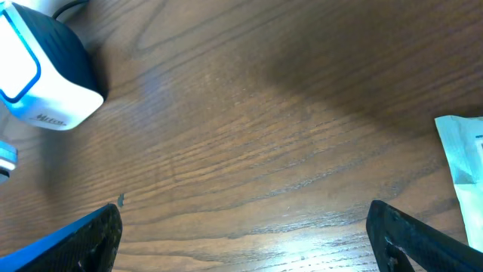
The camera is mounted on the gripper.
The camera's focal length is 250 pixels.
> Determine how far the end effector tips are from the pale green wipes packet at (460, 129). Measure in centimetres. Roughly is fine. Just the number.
15
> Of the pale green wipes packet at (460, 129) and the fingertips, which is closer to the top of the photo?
the pale green wipes packet at (460, 129)
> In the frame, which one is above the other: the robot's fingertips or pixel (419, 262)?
the robot's fingertips
